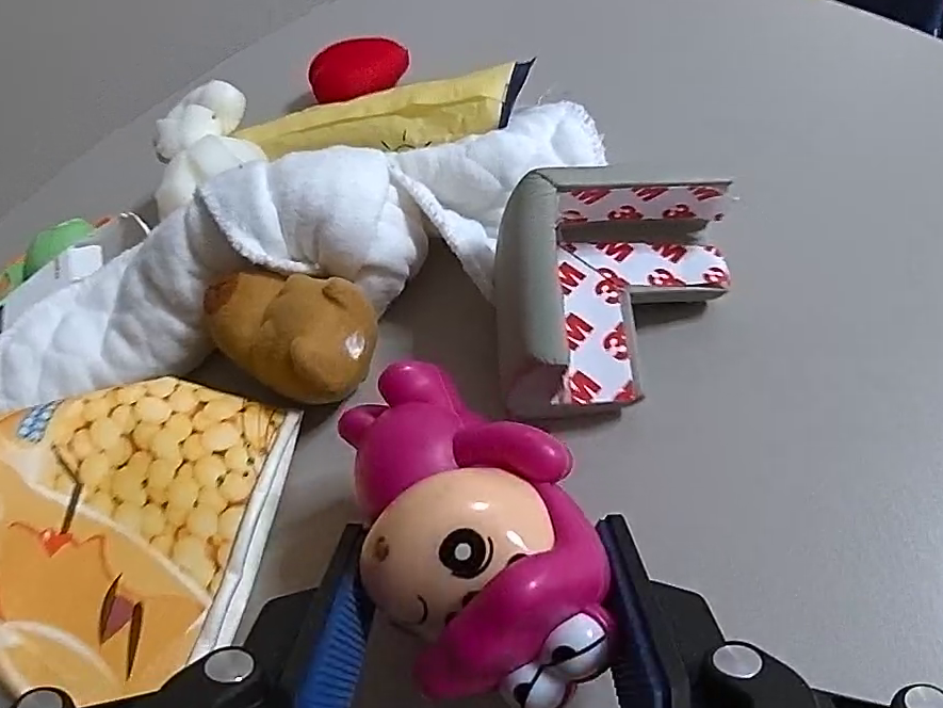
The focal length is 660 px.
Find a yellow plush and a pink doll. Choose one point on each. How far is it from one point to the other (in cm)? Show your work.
Yellow plush: pixel (301, 334), depth ~ 14.9 cm
Pink doll: pixel (484, 560), depth ~ 9.4 cm
Difference in the image plane ~ 5.7 cm
Depth difference = 14.9 - 9.4 = 5.5 cm
Straight-line distance = sqrt(difference in the image plane**2 + depth difference**2) = sqrt(5.7**2 + 5.5**2) = 7.9 cm
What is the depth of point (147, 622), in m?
0.123
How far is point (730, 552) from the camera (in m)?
0.131
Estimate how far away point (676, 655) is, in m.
0.079
